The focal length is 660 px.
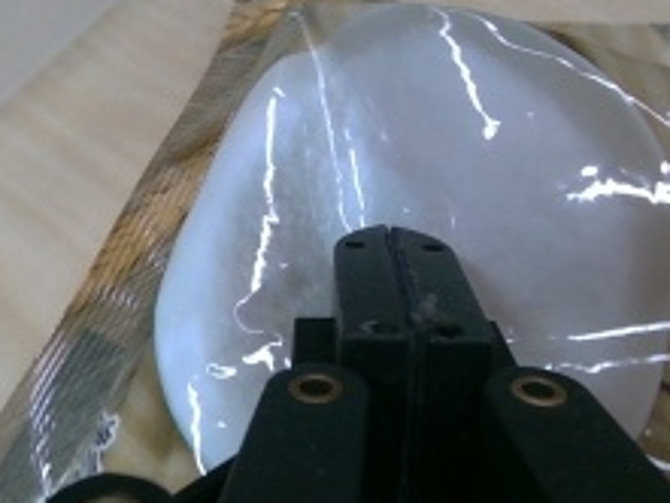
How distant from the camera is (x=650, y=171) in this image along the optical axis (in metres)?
0.119

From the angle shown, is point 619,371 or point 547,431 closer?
point 547,431

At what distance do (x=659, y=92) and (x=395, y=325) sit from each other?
0.333ft

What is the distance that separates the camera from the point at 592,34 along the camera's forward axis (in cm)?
15.7

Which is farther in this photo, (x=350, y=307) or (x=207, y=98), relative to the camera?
(x=207, y=98)

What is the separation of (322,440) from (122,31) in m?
0.134

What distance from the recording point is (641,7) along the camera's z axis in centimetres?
17.3

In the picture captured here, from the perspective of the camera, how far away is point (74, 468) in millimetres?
96

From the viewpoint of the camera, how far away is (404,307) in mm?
81

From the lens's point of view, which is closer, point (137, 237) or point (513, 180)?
point (513, 180)

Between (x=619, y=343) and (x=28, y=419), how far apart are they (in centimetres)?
10.5

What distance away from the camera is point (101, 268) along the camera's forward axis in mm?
133

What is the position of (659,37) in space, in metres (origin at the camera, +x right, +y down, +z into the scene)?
(0.078, -0.051, 0.158)

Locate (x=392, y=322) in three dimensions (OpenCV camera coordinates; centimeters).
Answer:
(0.7, 0.8, 7.8)

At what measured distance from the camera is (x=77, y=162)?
0.480 feet

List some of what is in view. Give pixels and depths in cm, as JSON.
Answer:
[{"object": "packet", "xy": [438, 128], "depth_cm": 11.6}]

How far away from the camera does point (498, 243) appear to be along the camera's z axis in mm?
109
